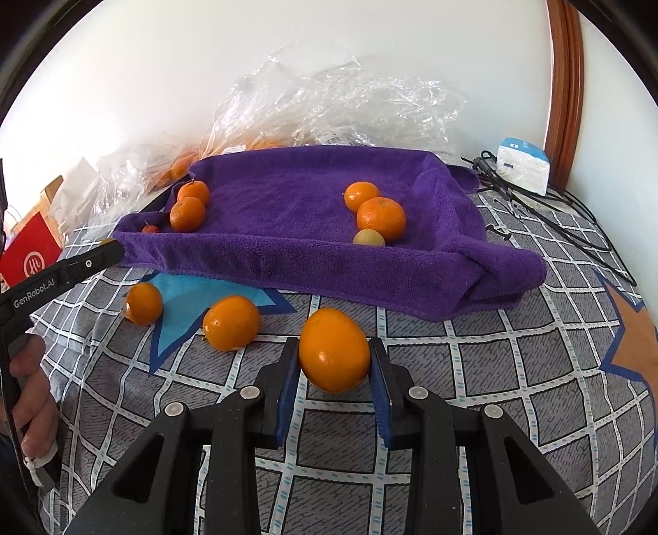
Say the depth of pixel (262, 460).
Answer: about 9.5 cm
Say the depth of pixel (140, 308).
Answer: about 14.4 cm
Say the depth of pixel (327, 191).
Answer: about 26.7 cm
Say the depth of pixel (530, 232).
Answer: about 20.5 cm
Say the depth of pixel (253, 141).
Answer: about 35.5 cm
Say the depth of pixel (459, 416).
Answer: about 6.6 cm
